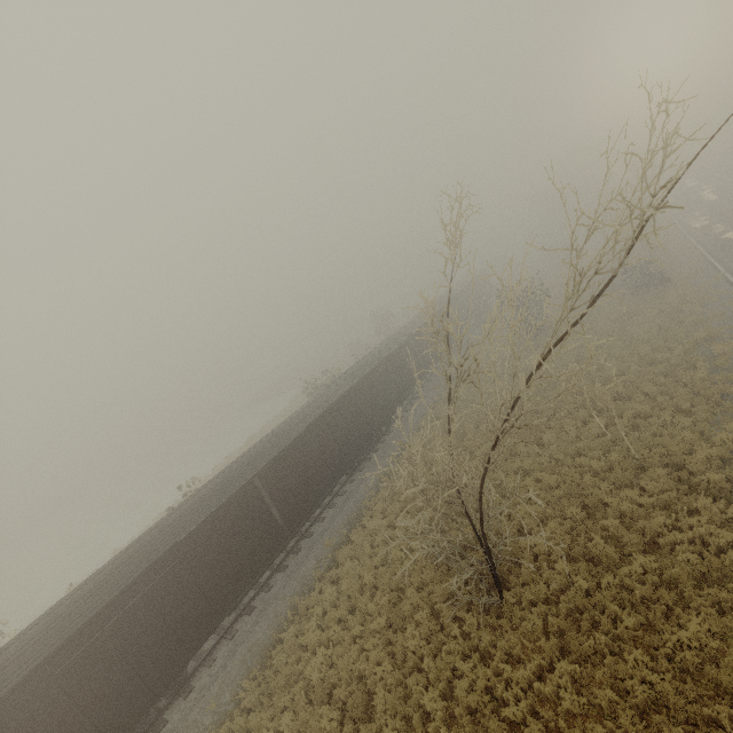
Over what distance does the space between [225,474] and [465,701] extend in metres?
12.4

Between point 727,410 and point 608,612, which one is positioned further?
point 727,410

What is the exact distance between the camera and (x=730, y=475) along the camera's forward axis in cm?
1180

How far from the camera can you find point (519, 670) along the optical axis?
962 centimetres

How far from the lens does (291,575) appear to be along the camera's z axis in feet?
54.2

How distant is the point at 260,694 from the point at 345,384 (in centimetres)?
1499

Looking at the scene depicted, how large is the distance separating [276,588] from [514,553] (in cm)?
1019

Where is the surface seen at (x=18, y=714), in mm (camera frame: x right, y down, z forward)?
(-9025, 9025, 9516)

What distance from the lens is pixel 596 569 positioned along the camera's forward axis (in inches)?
426

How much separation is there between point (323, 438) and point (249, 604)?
8.07m

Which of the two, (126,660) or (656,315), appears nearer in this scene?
(126,660)

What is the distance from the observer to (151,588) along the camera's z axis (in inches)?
487

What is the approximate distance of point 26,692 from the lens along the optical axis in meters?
9.71

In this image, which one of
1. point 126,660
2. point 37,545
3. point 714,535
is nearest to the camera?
point 714,535

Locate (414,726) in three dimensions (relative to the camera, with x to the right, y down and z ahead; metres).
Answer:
(1.24, 9.41, 9.57)

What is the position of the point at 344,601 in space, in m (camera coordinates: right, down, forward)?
(-0.87, 9.18, 14.29)

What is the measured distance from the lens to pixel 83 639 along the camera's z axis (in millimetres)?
10781

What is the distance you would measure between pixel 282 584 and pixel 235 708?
14.5 ft

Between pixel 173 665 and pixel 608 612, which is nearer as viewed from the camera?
pixel 608 612

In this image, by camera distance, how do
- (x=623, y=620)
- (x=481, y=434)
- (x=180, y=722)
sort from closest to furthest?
(x=623, y=620) < (x=180, y=722) < (x=481, y=434)

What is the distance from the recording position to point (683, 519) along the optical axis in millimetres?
11109
